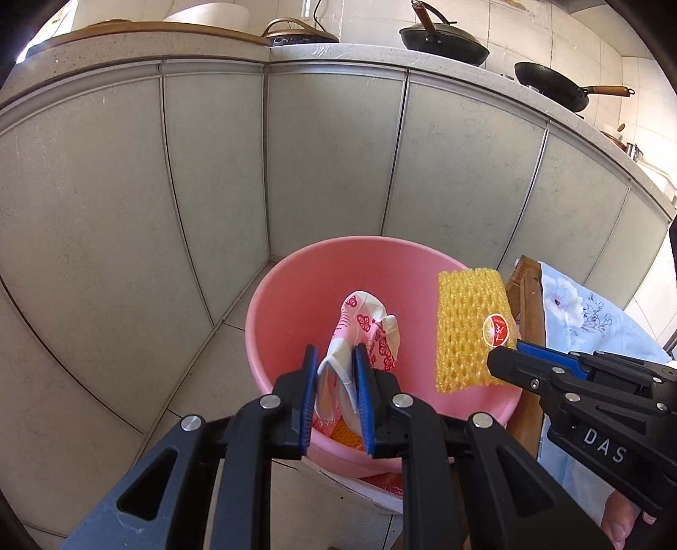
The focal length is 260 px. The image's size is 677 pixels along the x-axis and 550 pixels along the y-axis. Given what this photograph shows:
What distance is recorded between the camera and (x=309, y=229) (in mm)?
829

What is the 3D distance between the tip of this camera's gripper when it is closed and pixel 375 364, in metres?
0.032

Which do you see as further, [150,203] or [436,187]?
[436,187]

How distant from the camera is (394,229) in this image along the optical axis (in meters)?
0.750

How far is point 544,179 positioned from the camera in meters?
0.502

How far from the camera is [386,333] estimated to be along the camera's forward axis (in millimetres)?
159

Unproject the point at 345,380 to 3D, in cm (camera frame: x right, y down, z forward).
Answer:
(0.4, 3.8, 10.2)

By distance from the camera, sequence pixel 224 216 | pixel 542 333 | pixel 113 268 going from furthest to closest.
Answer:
pixel 224 216, pixel 113 268, pixel 542 333

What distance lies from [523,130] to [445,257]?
0.554 metres

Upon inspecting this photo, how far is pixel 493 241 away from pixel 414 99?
462mm

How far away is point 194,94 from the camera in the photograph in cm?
34.5

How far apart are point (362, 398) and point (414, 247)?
21.1 cm

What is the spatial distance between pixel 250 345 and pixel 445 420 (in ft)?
0.406

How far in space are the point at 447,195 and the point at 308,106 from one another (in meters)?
0.448

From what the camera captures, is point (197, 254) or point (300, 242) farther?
point (300, 242)

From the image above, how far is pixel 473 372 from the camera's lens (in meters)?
0.133

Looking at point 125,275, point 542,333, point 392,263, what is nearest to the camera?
point 542,333

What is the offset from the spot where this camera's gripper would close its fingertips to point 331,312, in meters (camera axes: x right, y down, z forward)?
(-0.006, -0.007, 0.162)

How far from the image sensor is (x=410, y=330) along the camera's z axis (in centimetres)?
31.4

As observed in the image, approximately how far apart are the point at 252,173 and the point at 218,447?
738 mm

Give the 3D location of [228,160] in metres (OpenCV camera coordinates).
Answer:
(-0.263, -0.307, 0.542)

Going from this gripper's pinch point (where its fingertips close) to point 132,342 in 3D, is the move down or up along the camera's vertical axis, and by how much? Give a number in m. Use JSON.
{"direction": "down", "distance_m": 0.071}

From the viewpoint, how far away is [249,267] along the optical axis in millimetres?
803

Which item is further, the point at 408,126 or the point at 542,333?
the point at 408,126

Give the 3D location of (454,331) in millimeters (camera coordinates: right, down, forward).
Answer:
(72, 27, 146)

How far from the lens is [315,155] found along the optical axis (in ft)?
2.182

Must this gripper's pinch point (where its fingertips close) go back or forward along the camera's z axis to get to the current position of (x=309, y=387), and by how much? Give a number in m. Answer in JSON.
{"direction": "back", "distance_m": 0.039}
